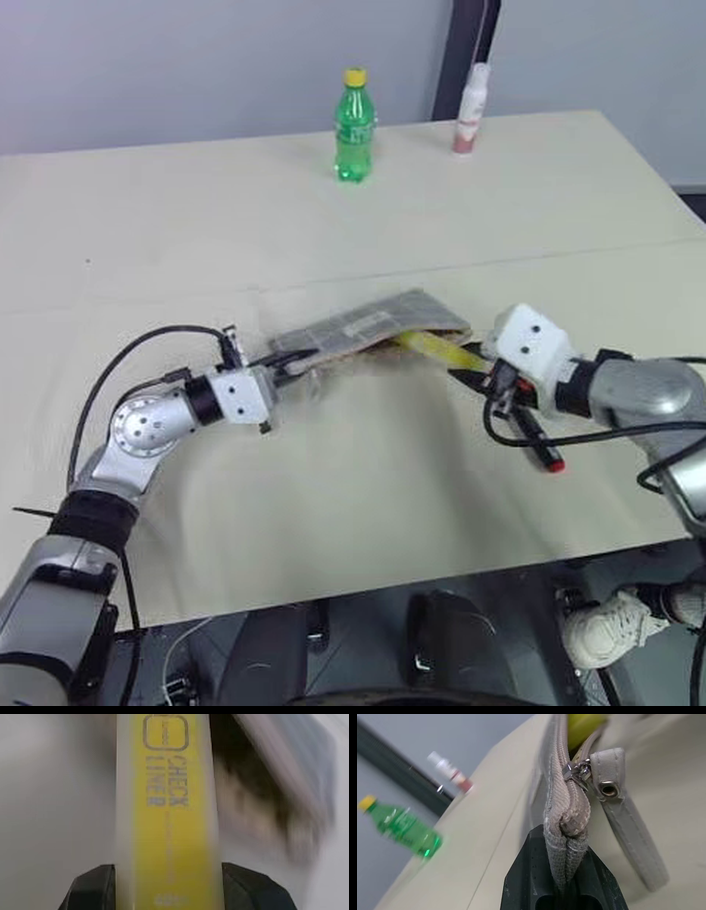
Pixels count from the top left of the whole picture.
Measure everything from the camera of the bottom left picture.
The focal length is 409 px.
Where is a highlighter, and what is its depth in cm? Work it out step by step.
Location: (168, 812)
Opposite edges: (116, 797), (215, 796)
Size in pixels = √((215 − 116)² + (797 − 796)²) = 99 px
Physical size ≈ 2.4 cm
Distance = focal length × physical size ÷ size in pixels = 409 × 2.4 ÷ 99 = 9.9 cm
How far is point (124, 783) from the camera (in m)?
0.100
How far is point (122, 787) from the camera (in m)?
0.100
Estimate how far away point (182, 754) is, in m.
0.103
